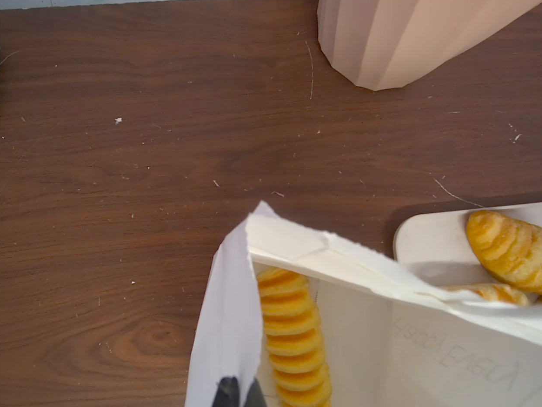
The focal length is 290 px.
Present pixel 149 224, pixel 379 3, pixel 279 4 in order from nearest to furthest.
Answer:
pixel 379 3 < pixel 149 224 < pixel 279 4

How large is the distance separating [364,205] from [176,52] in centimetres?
29.5

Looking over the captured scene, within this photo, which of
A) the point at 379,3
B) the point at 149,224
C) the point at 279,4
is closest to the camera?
the point at 379,3

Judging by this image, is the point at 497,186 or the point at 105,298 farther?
the point at 497,186

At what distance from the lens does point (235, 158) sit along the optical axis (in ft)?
1.16

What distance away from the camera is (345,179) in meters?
0.37

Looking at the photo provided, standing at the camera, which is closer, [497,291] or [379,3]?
[379,3]

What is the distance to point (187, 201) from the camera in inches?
13.20

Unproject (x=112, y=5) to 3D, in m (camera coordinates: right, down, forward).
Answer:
(-0.204, -0.236, 0.355)

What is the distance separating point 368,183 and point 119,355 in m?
0.34

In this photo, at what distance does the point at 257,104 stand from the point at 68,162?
237 millimetres

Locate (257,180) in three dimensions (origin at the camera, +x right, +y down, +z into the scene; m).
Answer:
(-0.019, -0.025, 0.354)

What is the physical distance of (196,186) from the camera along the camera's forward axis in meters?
0.34

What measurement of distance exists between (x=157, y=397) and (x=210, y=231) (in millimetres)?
176

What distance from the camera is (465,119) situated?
41.4 cm

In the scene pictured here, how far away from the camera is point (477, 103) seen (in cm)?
42.1

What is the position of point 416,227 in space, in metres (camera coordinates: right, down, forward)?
(0.167, 0.027, 0.366)

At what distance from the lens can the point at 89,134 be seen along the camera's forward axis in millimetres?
326

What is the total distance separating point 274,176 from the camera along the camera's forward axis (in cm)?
35.9

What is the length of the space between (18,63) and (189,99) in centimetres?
21.2

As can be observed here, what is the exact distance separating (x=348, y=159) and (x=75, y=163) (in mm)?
331

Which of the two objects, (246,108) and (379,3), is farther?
(246,108)

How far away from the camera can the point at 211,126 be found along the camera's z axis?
1.163ft
